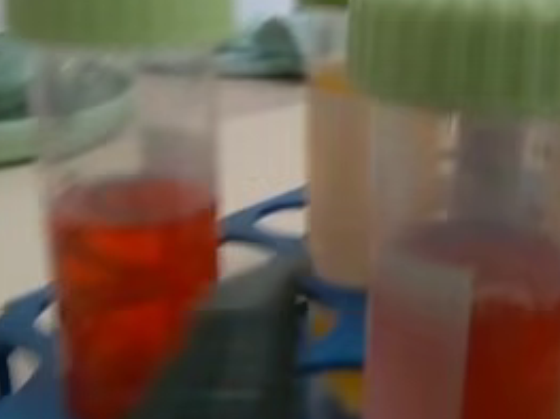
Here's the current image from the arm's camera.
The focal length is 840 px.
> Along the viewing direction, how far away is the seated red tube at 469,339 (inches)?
Roughly 3.8 inches from the viewpoint.
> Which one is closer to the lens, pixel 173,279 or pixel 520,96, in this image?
Pixel 520,96 is closest.
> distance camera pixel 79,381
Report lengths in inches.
Close to 5.7 inches.
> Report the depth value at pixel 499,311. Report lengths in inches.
I'd say 3.8 inches.
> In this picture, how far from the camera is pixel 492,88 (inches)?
3.4 inches or so.
